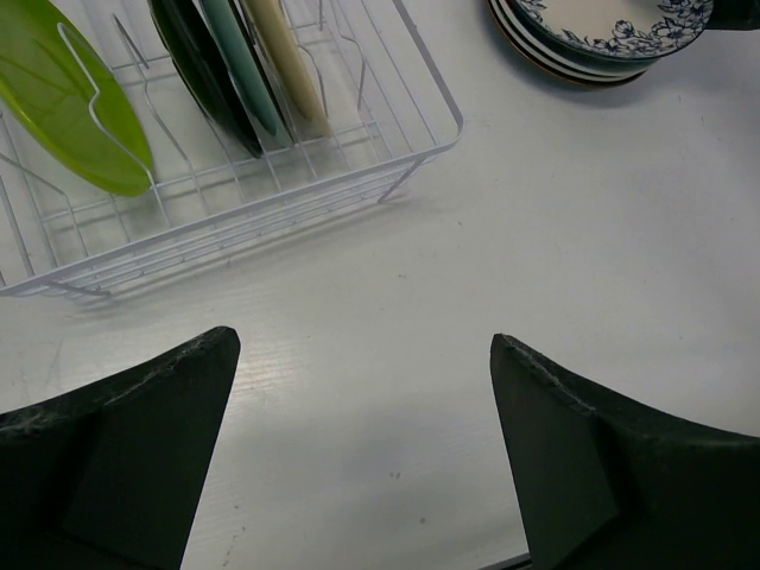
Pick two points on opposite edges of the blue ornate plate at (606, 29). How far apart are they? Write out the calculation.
Real span ≈ 15.8 cm
Opposite edges: (544, 30), (703, 30)
Apparent span = 703 − 544 = 159 px
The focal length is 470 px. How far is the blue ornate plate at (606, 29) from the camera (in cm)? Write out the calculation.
Depth = focal length × real span / apparent span = 470 × 15.8 / 159 = 46.7 cm
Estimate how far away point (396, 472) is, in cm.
36.1
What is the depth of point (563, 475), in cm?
8.9
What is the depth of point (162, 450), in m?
0.10
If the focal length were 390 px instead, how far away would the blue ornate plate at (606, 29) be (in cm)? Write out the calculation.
Depth = focal length × real span / apparent span = 390 × 15.8 / 159 = 38.8 cm
